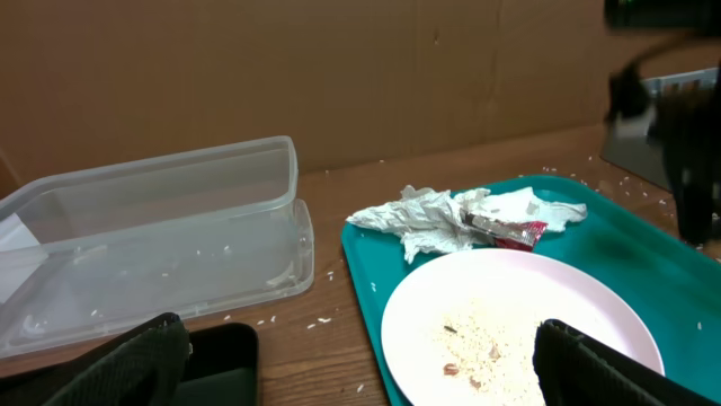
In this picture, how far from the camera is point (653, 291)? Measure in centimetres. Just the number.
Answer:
30.8
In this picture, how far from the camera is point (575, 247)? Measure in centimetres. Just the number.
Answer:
36.7
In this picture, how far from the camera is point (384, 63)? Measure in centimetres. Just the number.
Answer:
55.3
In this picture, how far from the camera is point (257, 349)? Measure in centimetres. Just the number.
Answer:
25.6
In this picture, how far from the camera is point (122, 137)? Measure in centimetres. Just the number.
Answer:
53.9
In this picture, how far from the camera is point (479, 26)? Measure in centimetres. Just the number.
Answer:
55.1
